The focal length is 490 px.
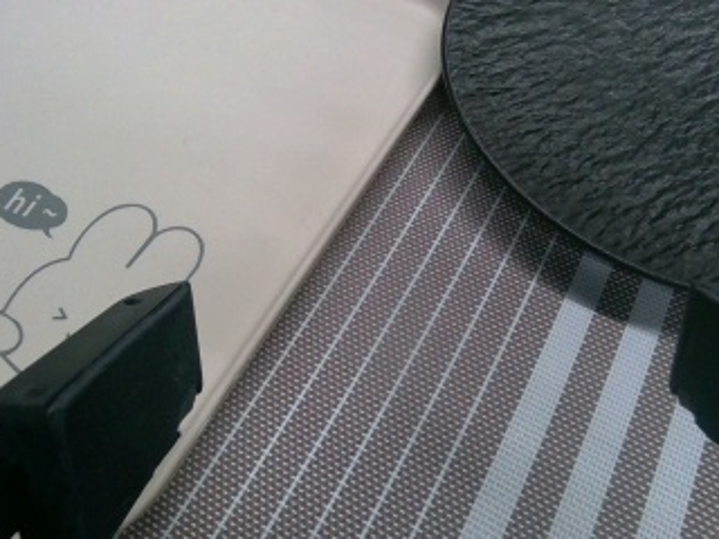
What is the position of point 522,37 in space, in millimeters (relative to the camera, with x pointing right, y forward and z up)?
(70, 205, 100)

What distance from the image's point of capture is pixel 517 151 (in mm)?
175

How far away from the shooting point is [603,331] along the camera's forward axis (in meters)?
0.166

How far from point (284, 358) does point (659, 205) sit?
0.474 ft

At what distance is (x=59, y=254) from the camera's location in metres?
0.188

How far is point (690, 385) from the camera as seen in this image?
8.2cm

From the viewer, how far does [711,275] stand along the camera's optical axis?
152 mm

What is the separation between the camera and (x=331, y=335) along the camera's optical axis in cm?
17.0

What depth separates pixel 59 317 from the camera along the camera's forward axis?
0.582ft

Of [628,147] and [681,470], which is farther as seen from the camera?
[628,147]

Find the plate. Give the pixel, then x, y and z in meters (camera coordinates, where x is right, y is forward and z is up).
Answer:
[675, 124], at (0.128, 0.189, 0.059)

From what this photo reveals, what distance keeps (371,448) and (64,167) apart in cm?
16.5

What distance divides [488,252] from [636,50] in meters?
0.118

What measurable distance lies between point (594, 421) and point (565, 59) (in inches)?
5.82

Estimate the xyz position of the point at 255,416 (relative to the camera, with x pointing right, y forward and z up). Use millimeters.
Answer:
(-33, 160, -47)

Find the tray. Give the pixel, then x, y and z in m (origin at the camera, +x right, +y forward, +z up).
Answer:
(192, 124), at (-0.070, 0.210, 0.061)

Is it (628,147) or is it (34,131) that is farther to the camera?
(34,131)

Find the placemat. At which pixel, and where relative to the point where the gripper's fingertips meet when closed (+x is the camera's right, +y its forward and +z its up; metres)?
(419, 394), offset (0.004, 0.049, -0.035)

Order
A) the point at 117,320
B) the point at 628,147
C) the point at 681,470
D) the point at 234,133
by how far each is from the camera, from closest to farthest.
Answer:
the point at 117,320 → the point at 681,470 → the point at 628,147 → the point at 234,133

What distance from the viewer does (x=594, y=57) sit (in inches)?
8.02
